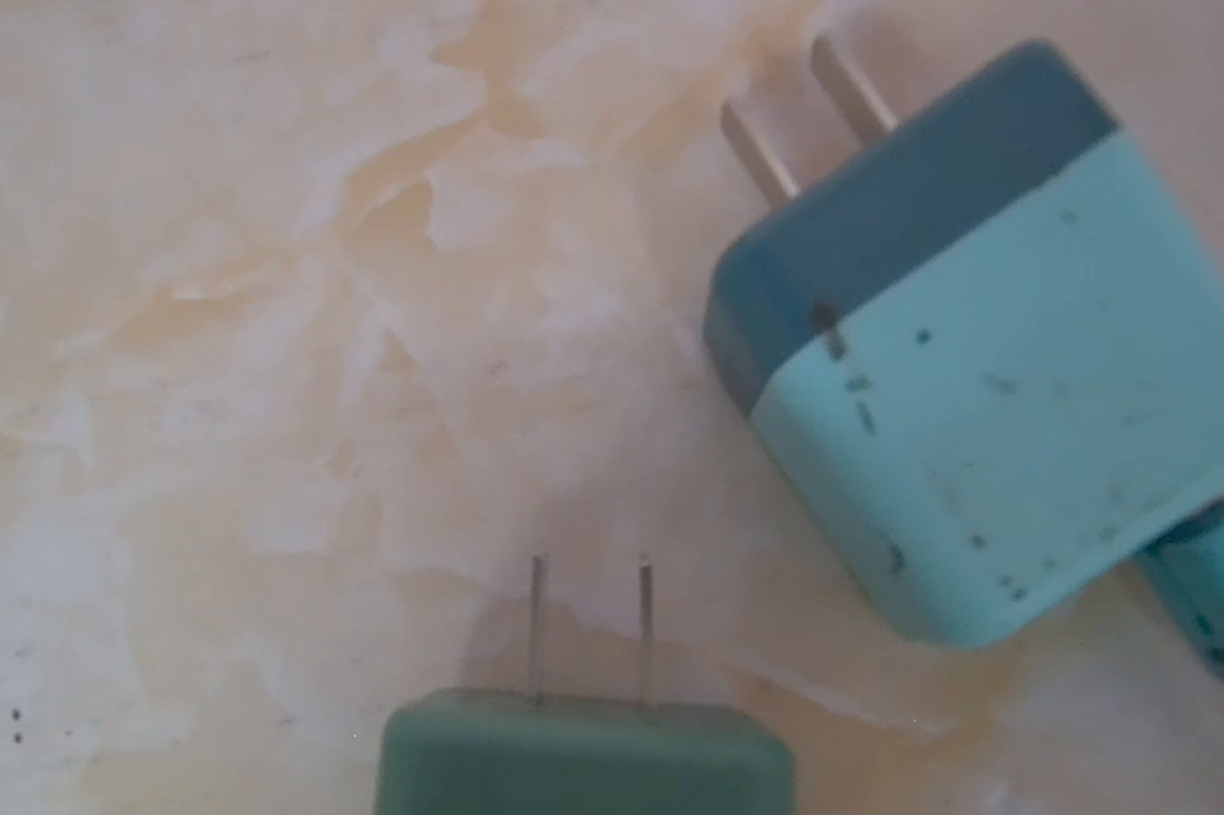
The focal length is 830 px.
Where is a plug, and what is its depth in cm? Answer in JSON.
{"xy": [1001, 368], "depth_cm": 7.9}
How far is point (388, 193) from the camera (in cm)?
11.6
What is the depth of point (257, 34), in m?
0.121
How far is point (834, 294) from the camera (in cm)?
8.1
